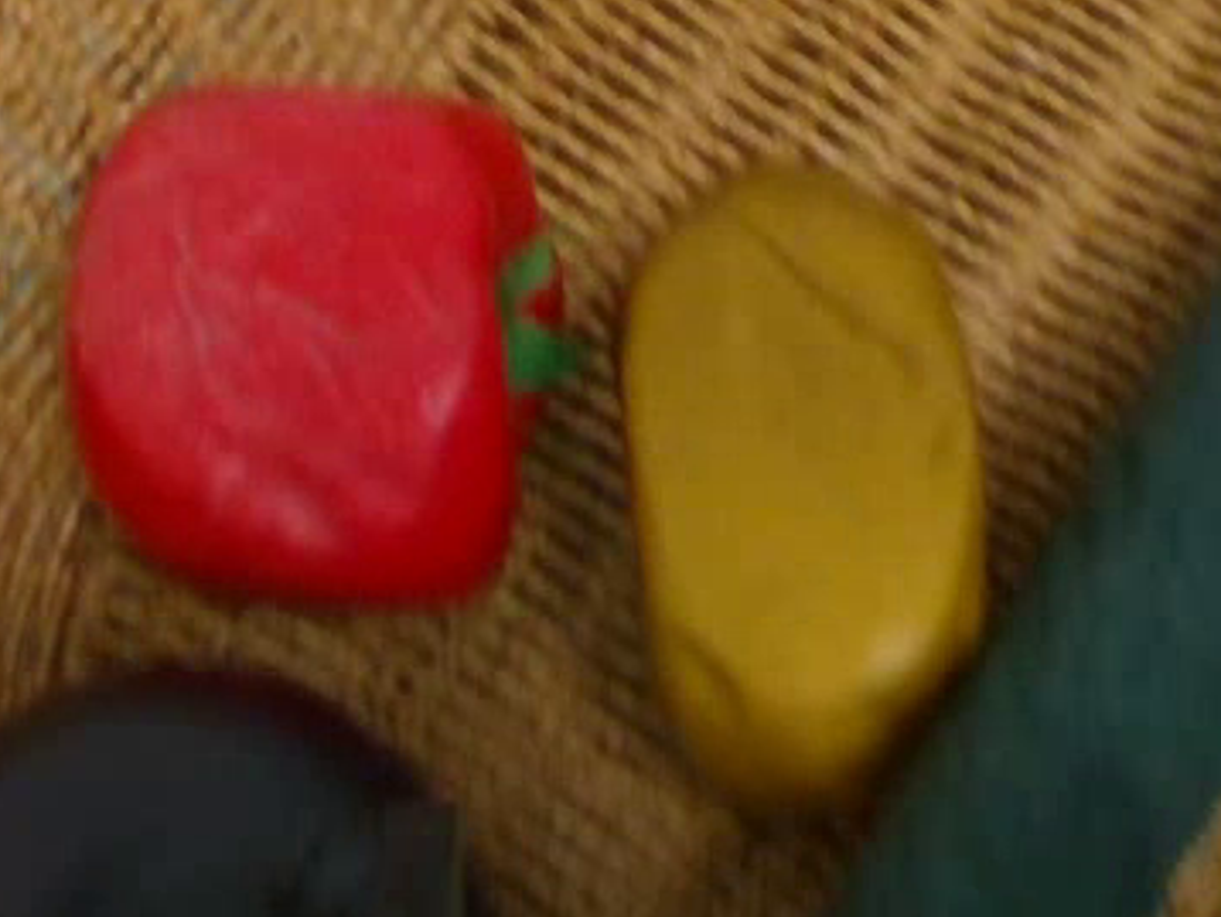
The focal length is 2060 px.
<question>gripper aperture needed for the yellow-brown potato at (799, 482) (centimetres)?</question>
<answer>4.7 cm.</answer>
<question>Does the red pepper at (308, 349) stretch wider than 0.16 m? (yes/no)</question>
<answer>No.</answer>
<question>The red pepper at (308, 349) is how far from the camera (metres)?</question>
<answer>0.269 m.</answer>
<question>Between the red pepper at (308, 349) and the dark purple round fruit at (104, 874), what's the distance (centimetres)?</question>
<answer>7.3 cm.</answer>
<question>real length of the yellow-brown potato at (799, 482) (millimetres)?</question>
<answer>88 mm.</answer>
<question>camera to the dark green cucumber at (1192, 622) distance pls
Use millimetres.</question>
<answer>276 mm.</answer>
